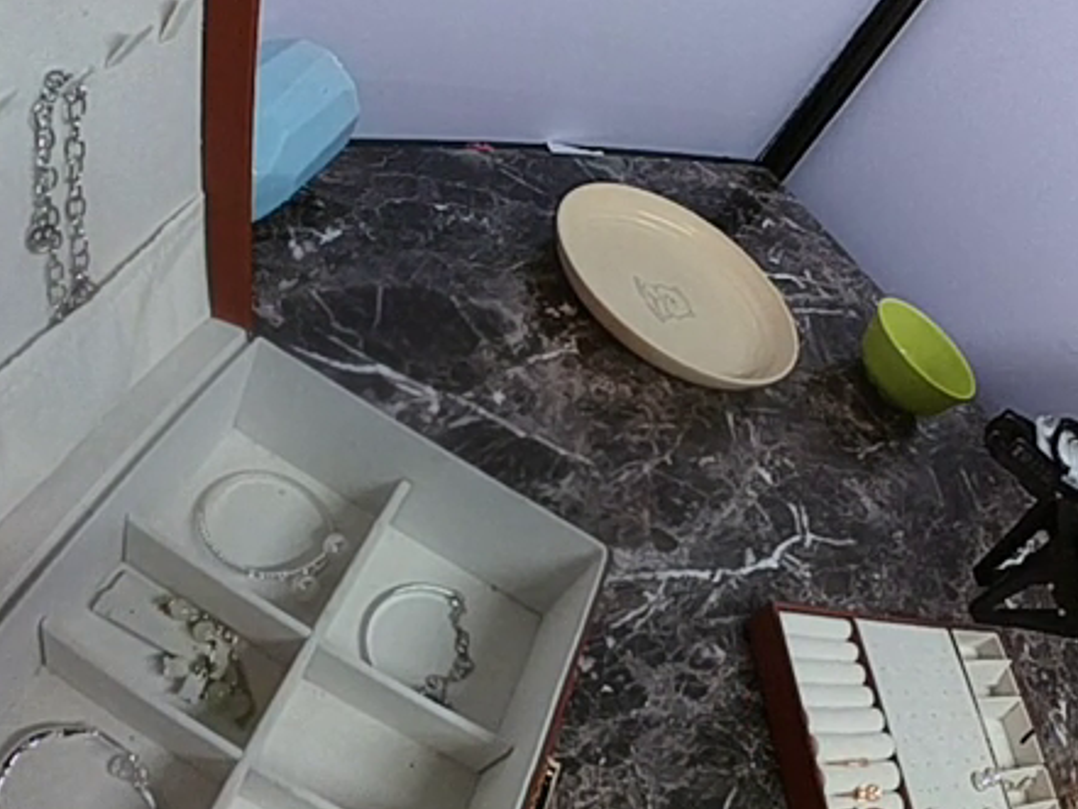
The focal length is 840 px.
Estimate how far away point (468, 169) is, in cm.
59.2
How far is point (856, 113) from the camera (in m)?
0.898
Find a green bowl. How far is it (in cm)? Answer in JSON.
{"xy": [895, 343], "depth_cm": 63.5}
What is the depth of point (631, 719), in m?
0.360
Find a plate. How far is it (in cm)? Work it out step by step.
Location: (668, 282)
Opposite edges: (562, 200), (784, 377)
Apparent size = sqrt((784 - 562)^2 + (377 - 200)^2) = 284 px
Actual size: about 19.7 cm
Distance = focal length * actual size / apparent size = 840 * 19.7 / 284 = 58.3 cm
